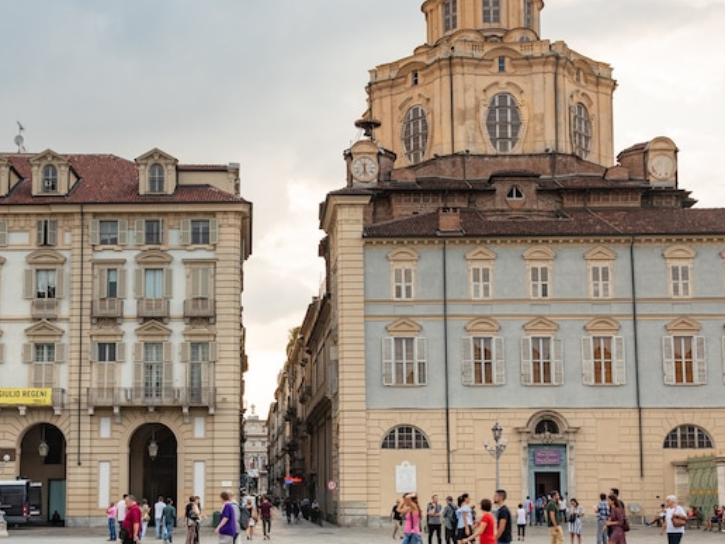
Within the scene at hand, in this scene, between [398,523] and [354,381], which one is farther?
[354,381]

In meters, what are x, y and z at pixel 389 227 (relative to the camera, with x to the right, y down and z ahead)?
(1.17, -1.94, 57.64)

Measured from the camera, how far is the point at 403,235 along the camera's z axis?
56.8 m

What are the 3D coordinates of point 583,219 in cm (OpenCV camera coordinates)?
(967, -228, 5904)

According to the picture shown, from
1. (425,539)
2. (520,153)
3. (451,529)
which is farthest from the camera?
(520,153)

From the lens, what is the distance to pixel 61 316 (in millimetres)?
58443

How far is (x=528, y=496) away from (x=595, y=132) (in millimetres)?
24848

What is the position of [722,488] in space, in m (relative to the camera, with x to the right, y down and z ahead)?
(13.70, 8.24, 51.61)

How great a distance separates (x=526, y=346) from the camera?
187 feet

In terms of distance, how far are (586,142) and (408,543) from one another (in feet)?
170

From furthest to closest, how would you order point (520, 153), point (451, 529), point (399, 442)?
point (520, 153), point (399, 442), point (451, 529)

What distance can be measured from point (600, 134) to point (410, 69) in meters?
10.9

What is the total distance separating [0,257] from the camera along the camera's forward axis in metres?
58.9

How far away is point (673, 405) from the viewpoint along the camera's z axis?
5684cm

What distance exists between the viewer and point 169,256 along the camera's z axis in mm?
59194

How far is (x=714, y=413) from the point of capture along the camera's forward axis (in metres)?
56.9

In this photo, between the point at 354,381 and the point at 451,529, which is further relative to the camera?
the point at 354,381

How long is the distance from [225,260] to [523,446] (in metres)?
15.3

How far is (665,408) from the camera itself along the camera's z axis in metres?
56.8

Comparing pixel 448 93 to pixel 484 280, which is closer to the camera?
pixel 484 280

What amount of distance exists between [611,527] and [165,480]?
38.4 m

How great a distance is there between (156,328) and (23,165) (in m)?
11.8

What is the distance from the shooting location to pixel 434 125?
234 ft
